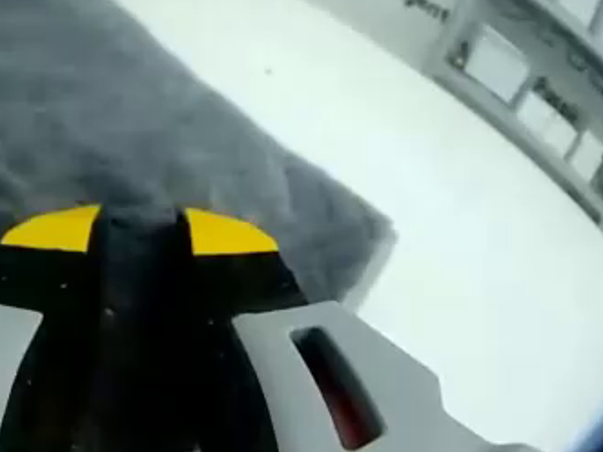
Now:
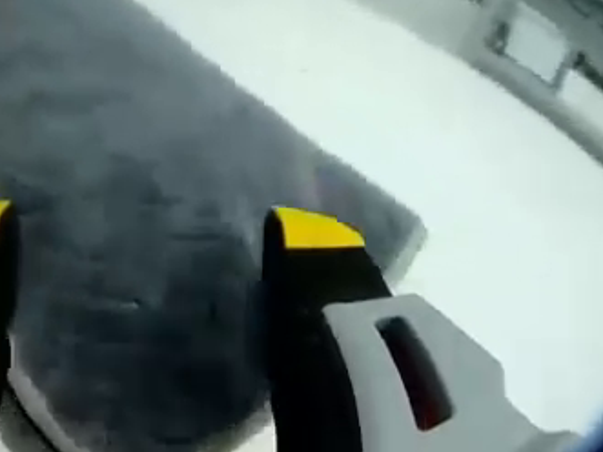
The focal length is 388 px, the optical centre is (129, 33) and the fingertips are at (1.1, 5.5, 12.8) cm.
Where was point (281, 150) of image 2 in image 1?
[244, 151]
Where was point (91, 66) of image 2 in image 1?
[47, 44]
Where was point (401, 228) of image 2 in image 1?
[375, 228]
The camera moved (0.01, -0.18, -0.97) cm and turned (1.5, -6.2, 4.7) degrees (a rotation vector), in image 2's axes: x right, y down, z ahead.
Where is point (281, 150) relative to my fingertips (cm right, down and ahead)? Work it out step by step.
Match in image 1: (244, 151)
Lens distortion: too large to triangulate
Estimated depth ≈ 17.0 cm
Right of the camera ≈ 7.3 cm
Down from the camera ≈ 5.6 cm
From the fingertips = (right, down, depth) − fingertips = (7.3, 5.6, 17.0) − (1.1, 5.5, 12.8) = (6.2, 0.1, 4.2) cm
Between the fingers? no
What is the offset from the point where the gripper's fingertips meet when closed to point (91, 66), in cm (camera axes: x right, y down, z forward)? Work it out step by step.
Match in image 1: (47, 44)
Lens distortion: small
Without the rotation = (47, 44) rotated by (-1.5, 6.2, -4.7) degrees = (91, 59)
Parallax in y = 59 − 66 = -7 px, too small to triangulate
Estimated depth ≈ 20.6 cm
Right of the camera = (x − centre x) × depth ÷ focal length = (91 − 129) × 20.6 ÷ 388 = -2.0 cm
Down from the camera = (y − centre y) × depth ÷ focal length = (66 − 33) × 20.6 ÷ 388 = 1.8 cm
From the fingertips = (right, down, depth) − fingertips = (-2.0, 1.8, 20.6) − (1.1, 5.5, 12.8) = (-3.1, -3.7, 7.8) cm
Between the fingers? no
